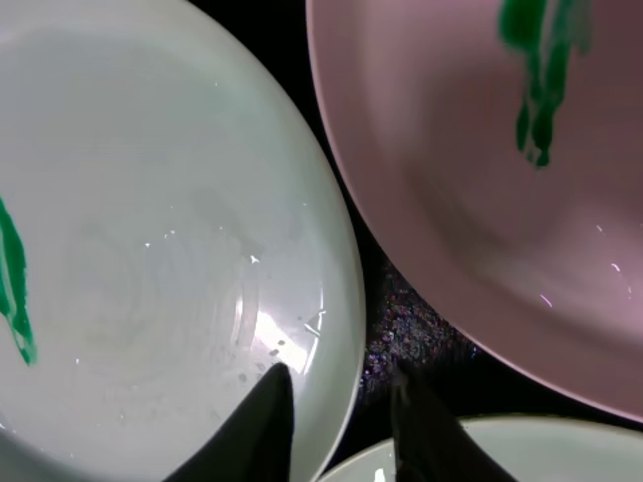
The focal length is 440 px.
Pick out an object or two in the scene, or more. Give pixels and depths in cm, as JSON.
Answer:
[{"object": "bare tray", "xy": [405, 334], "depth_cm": 12.7}, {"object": "back plate", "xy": [580, 201], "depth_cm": 10.7}]

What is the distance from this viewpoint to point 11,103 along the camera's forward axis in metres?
0.134

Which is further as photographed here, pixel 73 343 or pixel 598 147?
pixel 73 343

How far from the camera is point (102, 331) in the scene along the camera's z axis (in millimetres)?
148

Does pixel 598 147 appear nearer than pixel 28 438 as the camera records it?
Yes

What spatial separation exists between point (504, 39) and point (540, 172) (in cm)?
3.3

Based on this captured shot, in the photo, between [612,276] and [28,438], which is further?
[28,438]

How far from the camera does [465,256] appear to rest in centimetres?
11.4

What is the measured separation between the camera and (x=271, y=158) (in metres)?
0.120

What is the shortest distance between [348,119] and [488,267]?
5.3 cm

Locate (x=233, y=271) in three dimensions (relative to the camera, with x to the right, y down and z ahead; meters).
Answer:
(-0.026, 0.009, 0.133)

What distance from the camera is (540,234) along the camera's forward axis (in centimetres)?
11.1

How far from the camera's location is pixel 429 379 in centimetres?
12.9

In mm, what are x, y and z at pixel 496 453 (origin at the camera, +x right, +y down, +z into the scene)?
(48, 58, 118)

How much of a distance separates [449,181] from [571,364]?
0.055m

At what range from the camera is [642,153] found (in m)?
0.100

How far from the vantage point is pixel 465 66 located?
104 mm

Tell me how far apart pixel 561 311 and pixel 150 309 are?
123 millimetres
